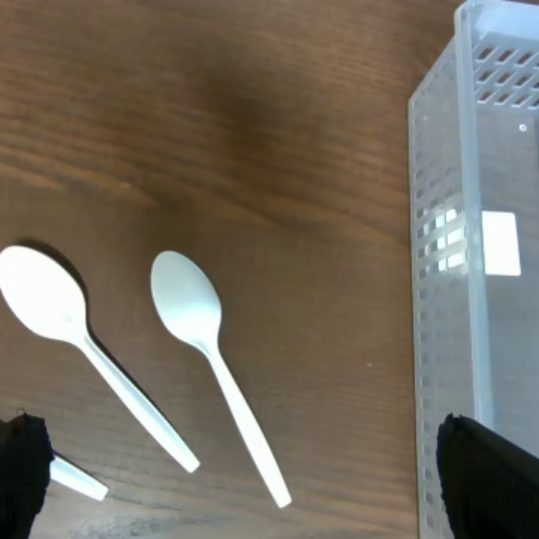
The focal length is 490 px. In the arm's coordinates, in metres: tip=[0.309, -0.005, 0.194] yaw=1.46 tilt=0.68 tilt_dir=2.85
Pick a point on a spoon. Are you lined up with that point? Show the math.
Spoon: pixel (183, 292)
Spot straight below the gripper: (186, 396)
Error right in the image ~ -0.004 m
Error up in the image ~ 0.063 m
Image right, in the arm's axes = (cos(yaw), sin(yaw)) = (cos(1.46), sin(1.46)) = (0.111, 0.994)
Image up, in the arm's axes = (-sin(yaw), cos(yaw)) = (-0.994, 0.111)
Move = error right * image right + error up * image up = -0.004 * (0.111, 0.994) + 0.063 * (-0.994, 0.111) = (-0.063, 0.003) m
Goal = tip + move = (0.309, -0.005) + (-0.063, 0.003) = (0.246, -0.002) m
Distance to move = sqrt((-0.063)**2 + 0.003**2) = 0.063 m
Lined up (within 0.02 m)? 0.063 >= 0.02, so no
